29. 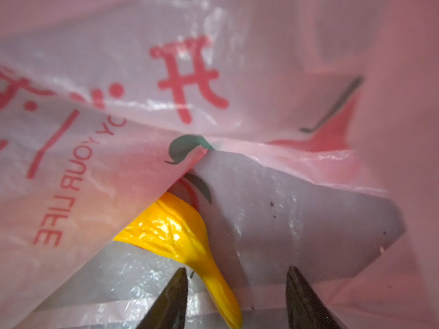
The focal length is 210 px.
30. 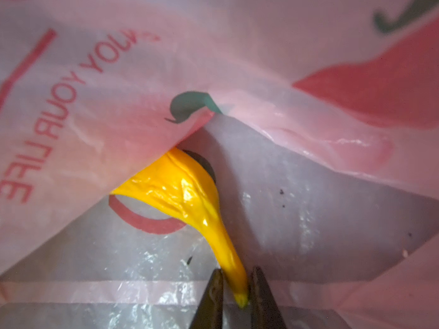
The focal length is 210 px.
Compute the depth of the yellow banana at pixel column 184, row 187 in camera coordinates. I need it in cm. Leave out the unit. 10.0
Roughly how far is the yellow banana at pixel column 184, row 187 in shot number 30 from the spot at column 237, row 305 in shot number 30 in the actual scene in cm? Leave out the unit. 5.5
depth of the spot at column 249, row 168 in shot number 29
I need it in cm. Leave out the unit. 11.8
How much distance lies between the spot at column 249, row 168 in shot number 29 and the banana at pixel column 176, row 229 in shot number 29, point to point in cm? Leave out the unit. 4.9
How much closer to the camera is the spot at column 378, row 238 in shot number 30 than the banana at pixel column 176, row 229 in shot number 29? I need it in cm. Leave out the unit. 2.2
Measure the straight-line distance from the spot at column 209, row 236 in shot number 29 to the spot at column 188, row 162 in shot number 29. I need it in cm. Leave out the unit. 3.8
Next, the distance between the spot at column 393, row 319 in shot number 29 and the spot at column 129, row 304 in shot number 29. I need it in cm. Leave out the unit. 13.0
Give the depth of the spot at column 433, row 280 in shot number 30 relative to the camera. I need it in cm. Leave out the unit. 8.3
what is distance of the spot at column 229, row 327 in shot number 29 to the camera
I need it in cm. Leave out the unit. 10.5
